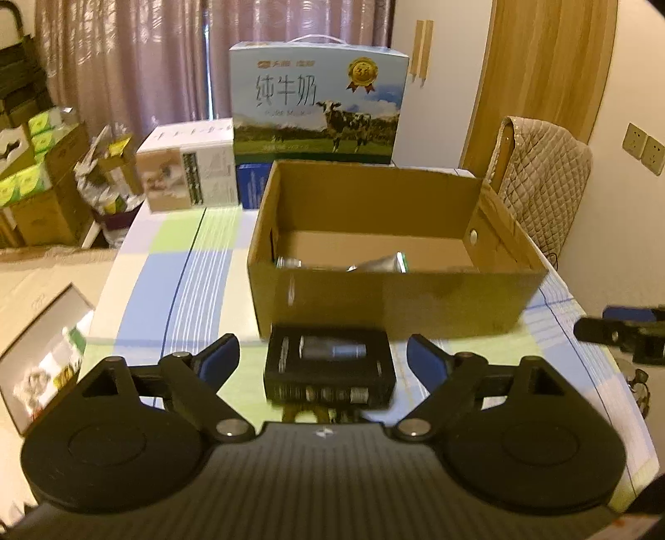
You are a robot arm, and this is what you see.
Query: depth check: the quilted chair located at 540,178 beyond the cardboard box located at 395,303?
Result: Yes.
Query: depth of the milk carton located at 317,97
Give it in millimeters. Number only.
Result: 429
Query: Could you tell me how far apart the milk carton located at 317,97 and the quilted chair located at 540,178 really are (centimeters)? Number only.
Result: 69
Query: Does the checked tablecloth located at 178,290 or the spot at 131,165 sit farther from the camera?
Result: spot at 131,165
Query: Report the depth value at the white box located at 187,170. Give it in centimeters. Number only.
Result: 49
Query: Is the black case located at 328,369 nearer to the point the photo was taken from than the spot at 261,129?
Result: Yes.
